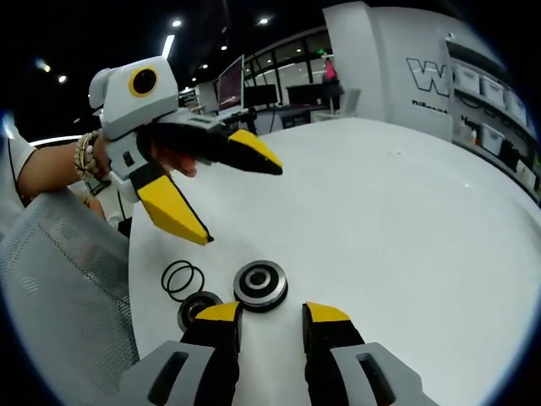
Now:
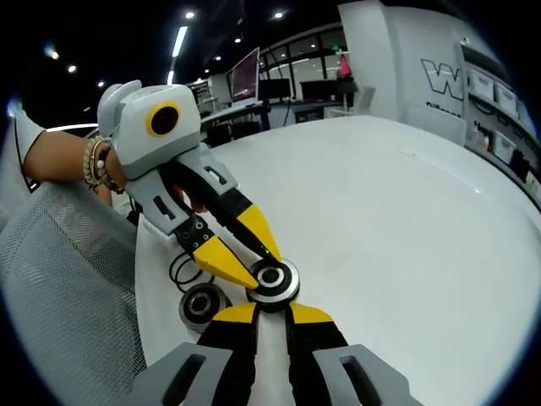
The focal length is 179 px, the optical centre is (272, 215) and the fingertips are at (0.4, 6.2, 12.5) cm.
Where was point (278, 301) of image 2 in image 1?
[264, 303]
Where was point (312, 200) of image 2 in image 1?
[300, 202]
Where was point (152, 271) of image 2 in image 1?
[145, 281]
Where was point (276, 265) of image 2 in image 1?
[265, 268]
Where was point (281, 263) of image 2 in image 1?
[268, 266]
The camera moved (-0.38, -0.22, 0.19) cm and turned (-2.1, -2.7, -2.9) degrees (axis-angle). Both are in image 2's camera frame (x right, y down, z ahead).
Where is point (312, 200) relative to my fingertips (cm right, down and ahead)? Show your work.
Match in image 1: (300, 202)
Lens distortion: small
With the camera's turn undone = (300, 202) rotated by (2.1, 2.7, 2.9) degrees = (310, 197)
Disparity in y = 197 − 200 = -3 px, too small to triangulate
Depth by eye ≈ 22.9 cm
Right of the camera = (x − centre x) × depth ÷ focal length = (312 − 272) × 22.9 ÷ 179 = 5.1 cm
Down from the camera = (y − centre y) × depth ÷ focal length = (200 − 215) × 22.9 ÷ 179 = -1.9 cm
From the fingertips = (right, down, depth) − fingertips = (5.1, -1.9, 22.9) − (0.4, 6.2, 12.5) = (4.7, -8.1, 10.4) cm
Is that point where the fingertips would close? no
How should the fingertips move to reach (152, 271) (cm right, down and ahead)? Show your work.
Match in image 1: (145, 281)
Lens distortion: too large to triangulate
Depth by eye ≈ 16.5 cm
Right of the camera ≈ -13.8 cm
Down from the camera ≈ 6.4 cm
From the fingertips = (right, down, depth) − fingertips = (-13.8, 6.4, 16.5) − (0.4, 6.2, 12.5) = (-14.2, 0.2, 4.0) cm
Is that point where the fingertips would close? no
